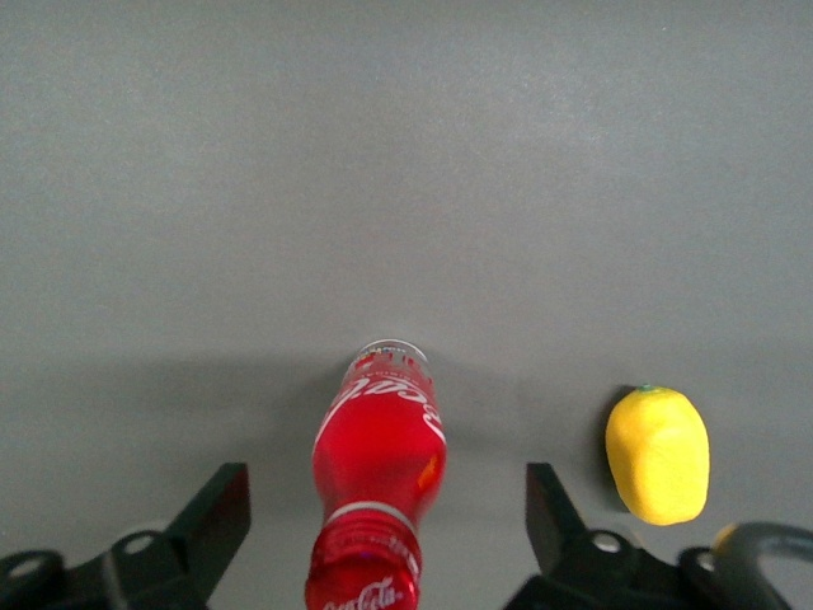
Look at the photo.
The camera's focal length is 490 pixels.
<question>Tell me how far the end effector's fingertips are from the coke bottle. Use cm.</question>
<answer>1.0 cm</answer>
